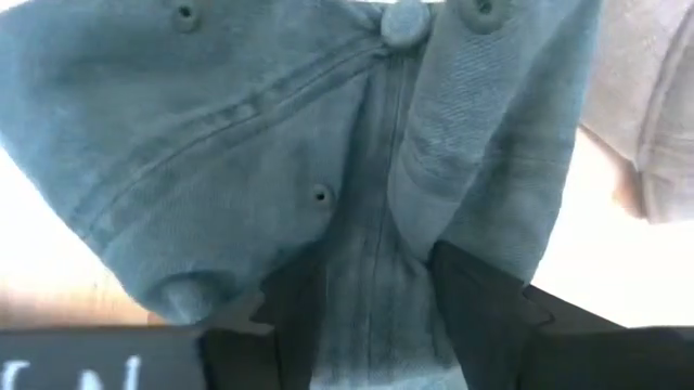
The grey-blue hat at <304, 164> and pixel <296, 238>: distance?
Answer:
around 2.1 cm
Pixel <441, 242> and pixel <331, 368>: distance?
Answer:
around 5.0 cm
Pixel <618, 157> and pixel <390, 212>: distance?
Answer:
around 11.7 cm
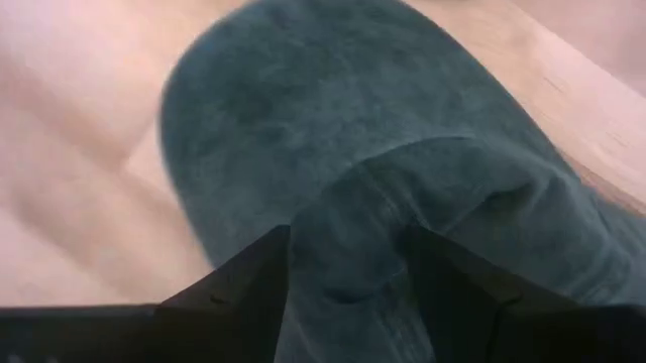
Pixel <462, 204> and the crown at <348, 216>: distance?
Answer:
around 4.4 cm
Pixel <565, 197> and pixel <615, 152>: distance?
Answer:
around 5.7 cm
Pixel <565, 287> and pixel <214, 164>: distance?
Answer:
around 15.3 cm
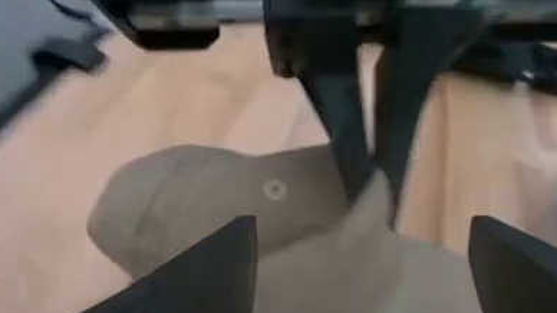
Pixel <501, 208> and the hat at <198, 211>: distance?
Answer:
around 28.5 cm
Pixel <116, 240> and pixel <228, 267>: distance?
Answer:
around 11.1 cm
Pixel <521, 246> and pixel <201, 254>: distance?
Answer:
around 5.9 cm
